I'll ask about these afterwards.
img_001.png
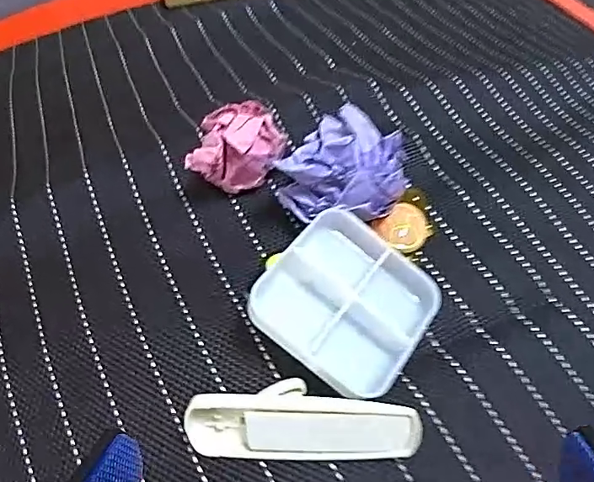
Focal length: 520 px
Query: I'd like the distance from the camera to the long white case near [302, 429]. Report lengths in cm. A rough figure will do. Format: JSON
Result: {"value_cm": 15}
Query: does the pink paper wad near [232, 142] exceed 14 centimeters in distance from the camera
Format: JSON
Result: {"value": true}
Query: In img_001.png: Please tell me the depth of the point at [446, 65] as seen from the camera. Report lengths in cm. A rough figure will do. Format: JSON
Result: {"value_cm": 32}
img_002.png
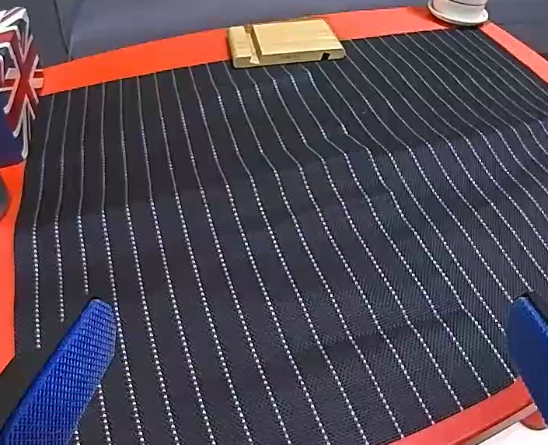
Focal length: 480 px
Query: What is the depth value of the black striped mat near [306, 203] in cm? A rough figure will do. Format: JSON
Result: {"value_cm": 37}
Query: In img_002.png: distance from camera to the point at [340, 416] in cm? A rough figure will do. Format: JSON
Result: {"value_cm": 26}
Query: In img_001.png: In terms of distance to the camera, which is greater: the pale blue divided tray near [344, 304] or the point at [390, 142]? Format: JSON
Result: {"value": "point at [390, 142]"}
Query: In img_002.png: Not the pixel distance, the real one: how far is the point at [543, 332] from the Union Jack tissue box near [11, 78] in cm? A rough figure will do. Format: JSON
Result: {"value_cm": 46}
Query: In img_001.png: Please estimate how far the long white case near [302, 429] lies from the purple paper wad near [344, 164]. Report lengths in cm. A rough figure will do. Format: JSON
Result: {"value_cm": 11}
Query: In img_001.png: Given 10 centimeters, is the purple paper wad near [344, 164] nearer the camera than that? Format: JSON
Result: {"value": false}
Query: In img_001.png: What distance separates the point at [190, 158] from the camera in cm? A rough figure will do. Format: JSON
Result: {"value_cm": 22}
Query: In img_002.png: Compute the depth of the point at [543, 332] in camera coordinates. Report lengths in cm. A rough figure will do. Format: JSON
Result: {"value_cm": 9}
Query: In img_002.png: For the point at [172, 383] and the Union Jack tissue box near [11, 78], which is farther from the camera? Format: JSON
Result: {"value": "Union Jack tissue box near [11, 78]"}
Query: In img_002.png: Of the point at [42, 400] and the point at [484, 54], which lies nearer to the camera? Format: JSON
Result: {"value": "point at [42, 400]"}
